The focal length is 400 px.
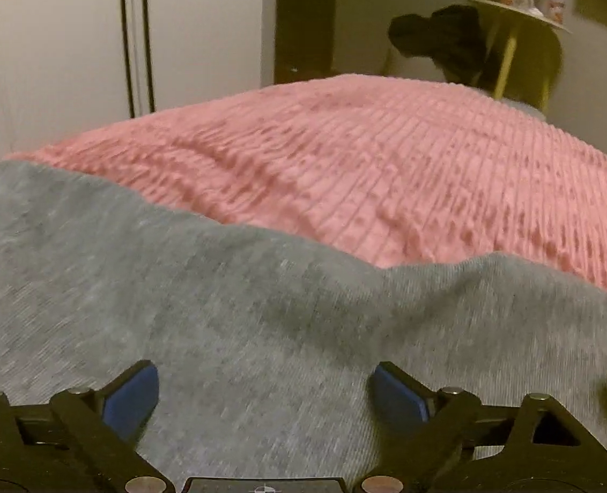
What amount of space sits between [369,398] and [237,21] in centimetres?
131.5

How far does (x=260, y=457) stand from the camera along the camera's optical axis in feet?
0.36

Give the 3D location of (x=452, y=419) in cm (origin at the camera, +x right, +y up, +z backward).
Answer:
(3.6, -3.9, -8.3)

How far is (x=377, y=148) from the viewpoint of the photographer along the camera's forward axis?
344 mm

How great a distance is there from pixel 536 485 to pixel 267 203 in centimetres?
23.4

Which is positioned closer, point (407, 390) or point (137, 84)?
point (407, 390)

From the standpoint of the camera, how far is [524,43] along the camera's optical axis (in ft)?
4.96

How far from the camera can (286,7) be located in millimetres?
2448

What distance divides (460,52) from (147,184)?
1.74 metres

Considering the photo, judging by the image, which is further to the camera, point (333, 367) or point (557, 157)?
point (557, 157)

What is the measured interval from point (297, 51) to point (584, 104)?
1.86 meters

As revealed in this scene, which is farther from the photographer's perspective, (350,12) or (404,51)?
(350,12)

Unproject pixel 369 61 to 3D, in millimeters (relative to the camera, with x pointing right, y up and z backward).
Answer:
(425, 1150, -2292)

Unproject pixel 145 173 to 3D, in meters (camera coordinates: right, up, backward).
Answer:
(-0.120, 0.058, -0.289)

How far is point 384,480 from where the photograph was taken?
0.06 m

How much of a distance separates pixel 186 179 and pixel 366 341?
195 mm

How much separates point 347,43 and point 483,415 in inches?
104.86

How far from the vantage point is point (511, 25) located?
132.3cm

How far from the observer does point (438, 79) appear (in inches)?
65.52

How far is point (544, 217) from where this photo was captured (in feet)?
0.91

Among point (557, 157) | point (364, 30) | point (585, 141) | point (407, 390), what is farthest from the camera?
point (364, 30)

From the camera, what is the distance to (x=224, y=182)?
28.2 cm

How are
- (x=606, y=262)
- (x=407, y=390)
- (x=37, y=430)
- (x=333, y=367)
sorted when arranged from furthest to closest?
(x=606, y=262) > (x=333, y=367) > (x=407, y=390) > (x=37, y=430)
